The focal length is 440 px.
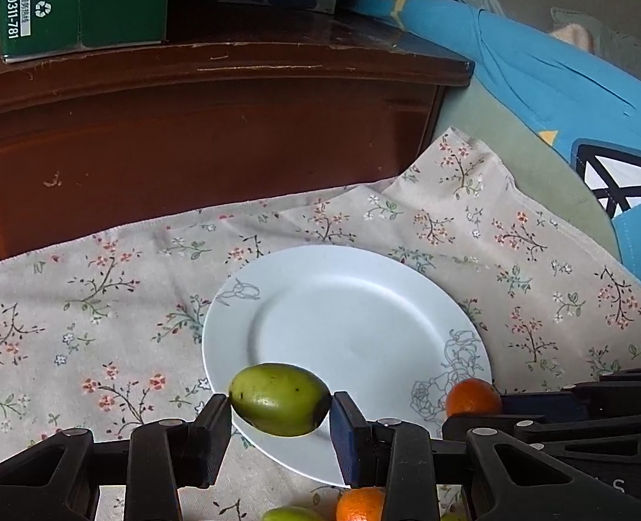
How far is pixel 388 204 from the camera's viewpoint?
440 millimetres

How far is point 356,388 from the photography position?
0.277 m

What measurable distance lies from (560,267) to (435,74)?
215 mm

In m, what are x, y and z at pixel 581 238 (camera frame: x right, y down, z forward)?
(0.227, -0.023, 0.332)

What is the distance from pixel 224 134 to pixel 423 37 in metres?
0.280

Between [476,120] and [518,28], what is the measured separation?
0.364 ft

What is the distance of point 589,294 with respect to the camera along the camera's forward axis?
0.340 metres

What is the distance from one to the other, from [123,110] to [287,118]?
13.9cm

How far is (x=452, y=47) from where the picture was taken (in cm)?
42.7

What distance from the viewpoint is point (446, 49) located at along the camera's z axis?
42.5 cm

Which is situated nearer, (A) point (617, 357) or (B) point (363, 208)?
(A) point (617, 357)

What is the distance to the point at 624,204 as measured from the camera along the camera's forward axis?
29.6cm

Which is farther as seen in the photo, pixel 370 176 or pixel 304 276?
pixel 370 176

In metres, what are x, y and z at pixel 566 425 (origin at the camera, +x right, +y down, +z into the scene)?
(0.092, 0.058, 0.135)

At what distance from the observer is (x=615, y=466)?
0.304 feet

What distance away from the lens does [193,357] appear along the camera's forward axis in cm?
27.3

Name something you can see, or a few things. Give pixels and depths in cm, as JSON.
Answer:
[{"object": "floral tablecloth", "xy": [47, 326], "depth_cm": 26.5}, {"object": "brown wooden cabinet", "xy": [194, 127], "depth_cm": 32.2}, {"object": "green oval fruit", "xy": [280, 407], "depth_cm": 13.5}, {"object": "white plate", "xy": [341, 321], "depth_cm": 31.9}]

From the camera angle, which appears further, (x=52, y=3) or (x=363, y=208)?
(x=363, y=208)
